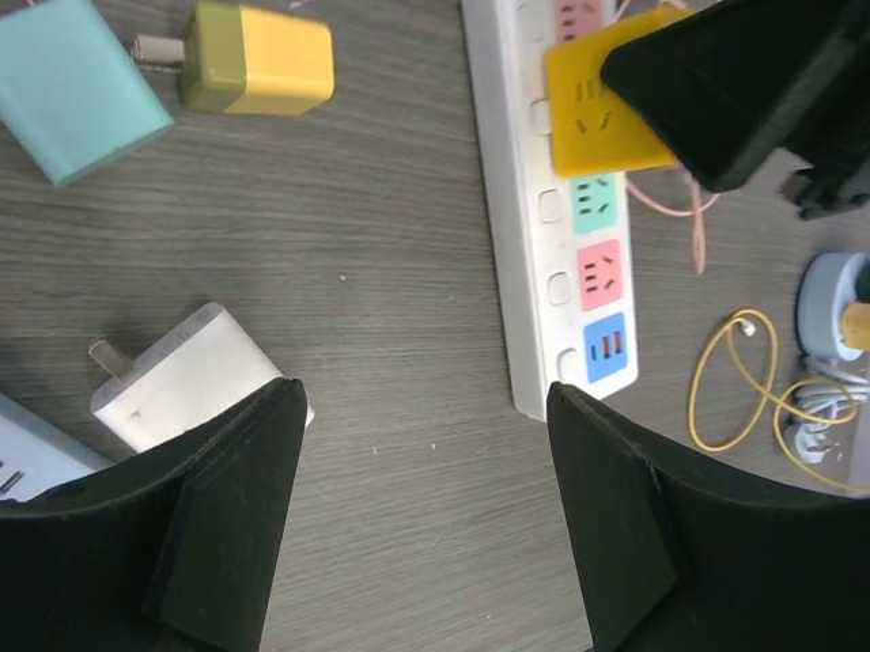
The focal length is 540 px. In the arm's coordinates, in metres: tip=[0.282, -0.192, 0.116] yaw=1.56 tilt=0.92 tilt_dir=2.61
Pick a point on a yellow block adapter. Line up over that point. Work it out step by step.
Yellow block adapter: pixel (246, 60)
Spot straight below the gripper: (297, 347)
Offset right in the image ≈ -0.030 m
Offset up in the image ≈ 0.100 m
Image right, in the arm's axes = (cos(yaw), sin(yaw)) = (cos(1.56), sin(1.56)) = (0.011, 1.000)
Image up, in the arm's axes = (-sin(yaw), cos(yaw)) = (-1.000, 0.011)
Move = offset right × image right + offset up × image up = -0.030 × (0.011, 1.000) + 0.100 × (-1.000, 0.011) = (-0.100, -0.029) m
Target = tip + move = (0.282, -0.192) + (-0.100, -0.029) = (0.182, -0.221) m
Length of the move = √((-0.100)² + (-0.029)²) = 0.104 m
Already lined up (within 0.02 m)? 0.104 ≥ 0.02, so no
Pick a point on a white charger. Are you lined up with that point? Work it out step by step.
White charger: pixel (204, 366)
Spot straight below the gripper: (297, 347)
Offset right in the image ≈ -0.044 m
Offset up in the image ≈ 0.001 m
Image right, in the arm's axes = (cos(yaw), sin(yaw)) = (cos(1.56), sin(1.56)) = (0.011, 1.000)
Image up, in the arm's axes = (-sin(yaw), cos(yaw)) = (-1.000, 0.011)
Move = offset right × image right + offset up × image up = -0.044 × (0.011, 1.000) + 0.001 × (-1.000, 0.011) = (-0.001, -0.044) m
Target = tip + move = (0.282, -0.192) + (-0.001, -0.044) = (0.281, -0.236) m
Length of the move = √((-0.001)² + (-0.044)²) = 0.044 m
Lined up (within 0.02 m)? 0.044 ≥ 0.02, so no
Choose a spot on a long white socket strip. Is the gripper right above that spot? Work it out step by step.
Long white socket strip: pixel (572, 338)
Spot straight below the gripper: (297, 347)
Offset right in the image ≈ 0.138 m
Offset up in the image ≈ -0.003 m
Image right, in the arm's axes = (cos(yaw), sin(yaw)) = (cos(1.56), sin(1.56)) = (0.011, 1.000)
Image up, in the arm's axes = (-sin(yaw), cos(yaw)) = (-1.000, 0.011)
Move = offset right × image right + offset up × image up = 0.138 × (0.011, 1.000) + (-0.003) × (-1.000, 0.011) = (0.005, 0.138) m
Target = tip + move = (0.282, -0.192) + (0.005, 0.138) = (0.287, -0.054) m
Length of the move = √(0.005² + 0.138²) = 0.138 m
Lined up (within 0.02 m)? 0.138 ≥ 0.02, so no
